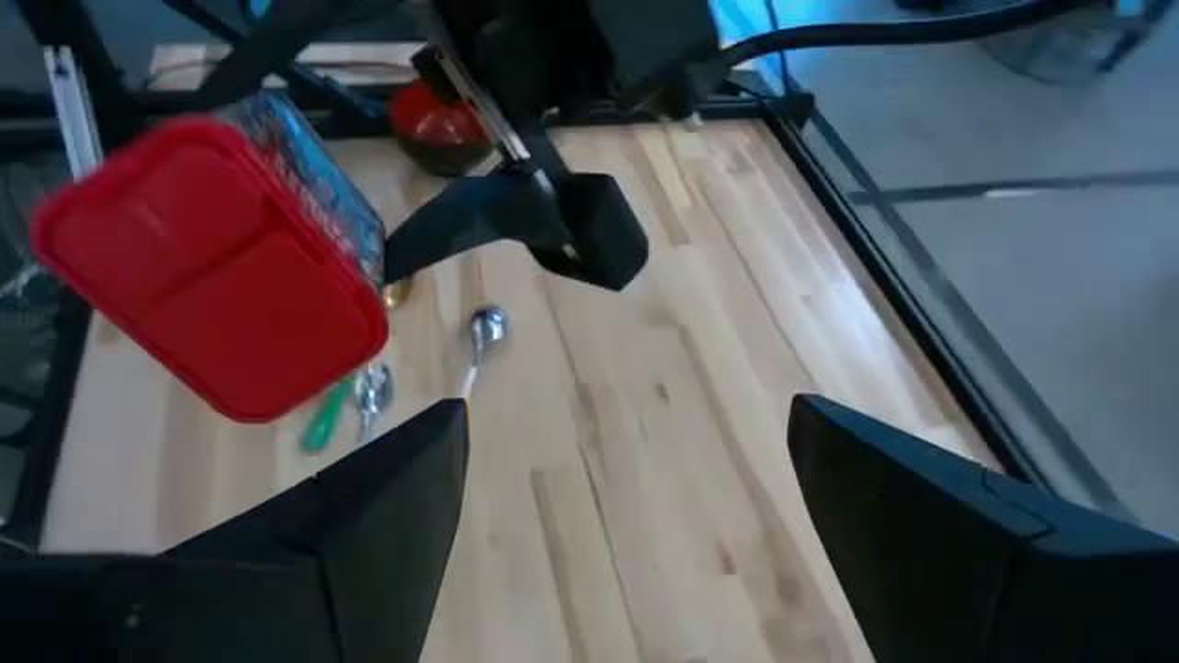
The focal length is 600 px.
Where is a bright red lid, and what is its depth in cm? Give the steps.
Location: (181, 238)
Opposite edges: (140, 342), (298, 198)
Size in pixels = √((298 - 140)² + (342 - 198)²) = 214 px
Actual size ≈ 4.8 cm
Distance = focal length · actual size / size in pixels = 600 · 4.8 / 214 = 13.5 cm
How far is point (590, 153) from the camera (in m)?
0.697
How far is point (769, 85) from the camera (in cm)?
80.7
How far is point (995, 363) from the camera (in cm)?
176.0
